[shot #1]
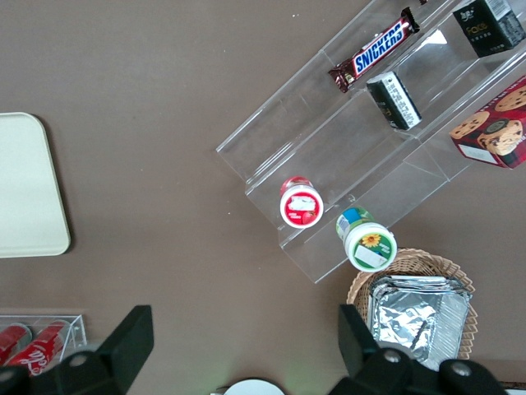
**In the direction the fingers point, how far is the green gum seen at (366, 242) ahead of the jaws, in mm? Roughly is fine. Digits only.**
193

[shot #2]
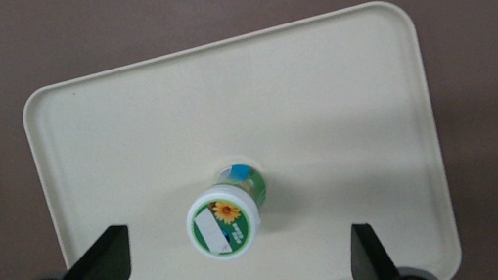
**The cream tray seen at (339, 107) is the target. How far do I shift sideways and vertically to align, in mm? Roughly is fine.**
77 to the right, 19 up

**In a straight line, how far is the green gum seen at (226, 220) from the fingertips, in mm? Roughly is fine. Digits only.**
136

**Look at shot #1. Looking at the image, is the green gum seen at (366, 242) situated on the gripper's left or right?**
right

